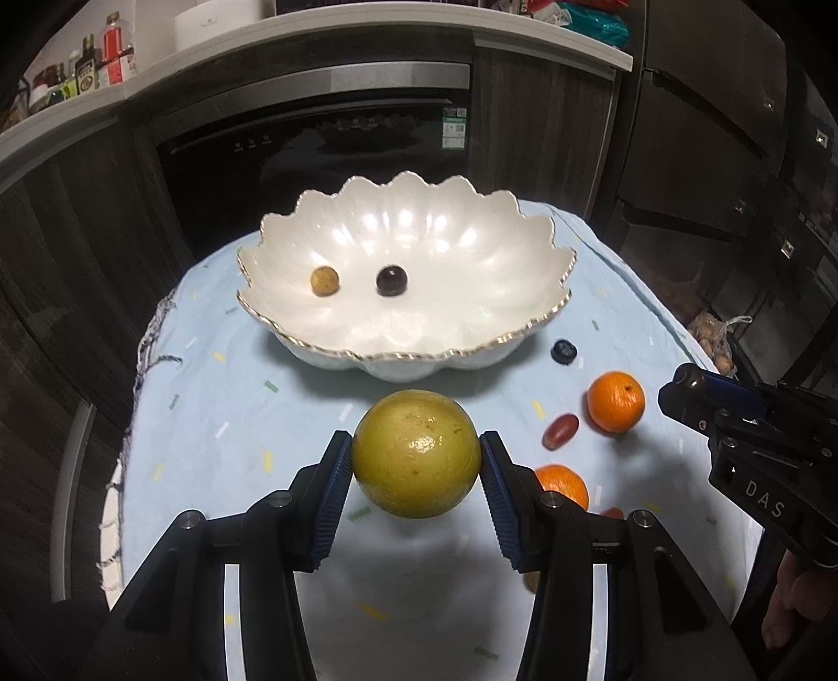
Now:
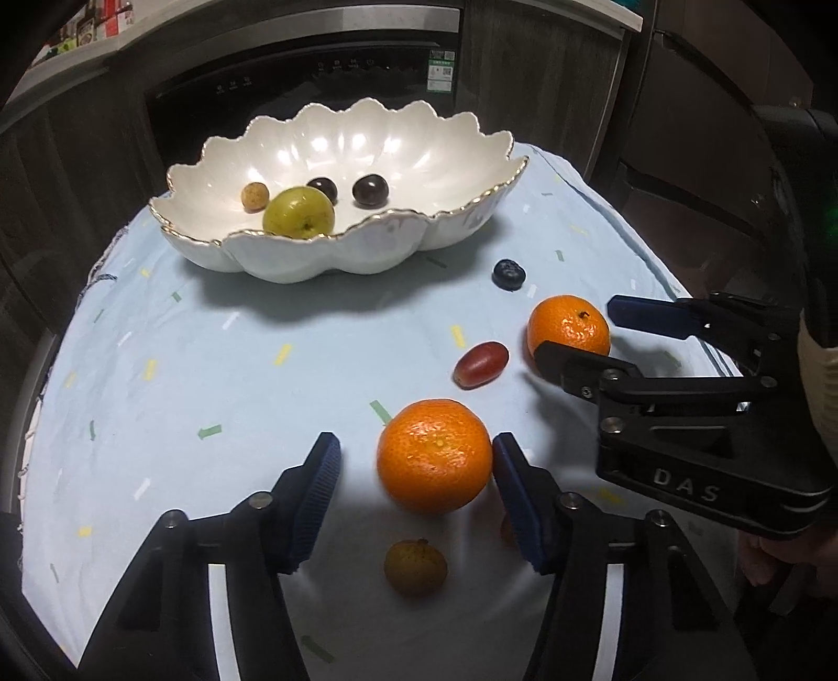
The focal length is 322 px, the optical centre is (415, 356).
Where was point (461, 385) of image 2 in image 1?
[549, 448]
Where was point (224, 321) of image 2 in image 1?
[339, 413]
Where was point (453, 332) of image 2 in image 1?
[535, 407]
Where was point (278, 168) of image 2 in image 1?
[337, 249]
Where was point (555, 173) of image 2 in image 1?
[574, 234]
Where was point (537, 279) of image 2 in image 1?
[583, 351]
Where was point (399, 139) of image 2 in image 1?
[443, 216]
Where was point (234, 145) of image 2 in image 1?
[290, 223]
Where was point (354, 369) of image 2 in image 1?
hidden
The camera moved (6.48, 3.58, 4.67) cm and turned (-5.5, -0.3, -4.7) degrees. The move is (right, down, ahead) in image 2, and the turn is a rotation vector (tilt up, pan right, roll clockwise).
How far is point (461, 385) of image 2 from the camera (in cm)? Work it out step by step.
Match in image 1: (549, 448)
Lens distortion: too large to triangulate
Depth: about 15.8 cm
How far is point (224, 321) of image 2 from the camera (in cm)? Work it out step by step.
Match in image 1: (339, 413)
Lens distortion: too large to triangulate
Depth: about 17.6 cm
